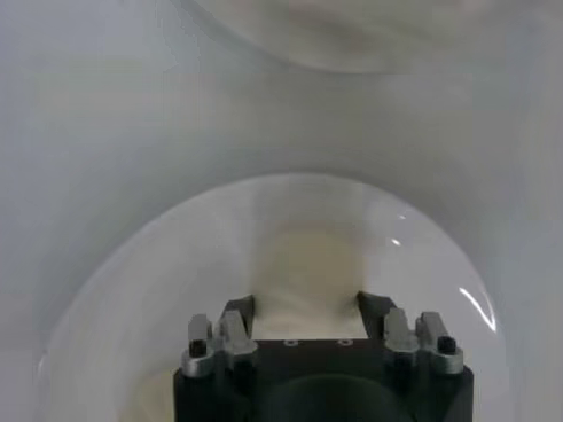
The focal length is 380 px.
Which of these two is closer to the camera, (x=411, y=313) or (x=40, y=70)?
(x=40, y=70)

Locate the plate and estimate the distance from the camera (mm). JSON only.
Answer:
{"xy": [130, 298], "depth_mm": 224}

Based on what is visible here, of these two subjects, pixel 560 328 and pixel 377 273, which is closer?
pixel 377 273

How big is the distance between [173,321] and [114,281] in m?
0.048

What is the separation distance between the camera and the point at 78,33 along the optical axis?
0.797 feet

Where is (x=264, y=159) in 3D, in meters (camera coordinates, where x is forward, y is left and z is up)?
(0.265, 0.012, 0.035)

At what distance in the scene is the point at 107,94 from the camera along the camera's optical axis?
245 mm

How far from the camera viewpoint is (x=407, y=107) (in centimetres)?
28.9

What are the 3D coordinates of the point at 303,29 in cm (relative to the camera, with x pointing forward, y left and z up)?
(26.9, -1.6, 12.9)

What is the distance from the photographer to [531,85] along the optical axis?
0.313m

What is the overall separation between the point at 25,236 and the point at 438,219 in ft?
0.936

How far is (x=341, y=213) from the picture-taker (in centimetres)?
24.8

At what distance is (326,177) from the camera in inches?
9.59

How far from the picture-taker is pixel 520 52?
0.312 m

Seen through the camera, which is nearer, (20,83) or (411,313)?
(20,83)

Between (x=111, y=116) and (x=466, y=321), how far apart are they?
0.282 m

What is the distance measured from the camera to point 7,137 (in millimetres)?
233

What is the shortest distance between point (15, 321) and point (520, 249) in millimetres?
369

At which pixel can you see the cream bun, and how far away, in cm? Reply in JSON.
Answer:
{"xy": [311, 273], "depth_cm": 25.7}
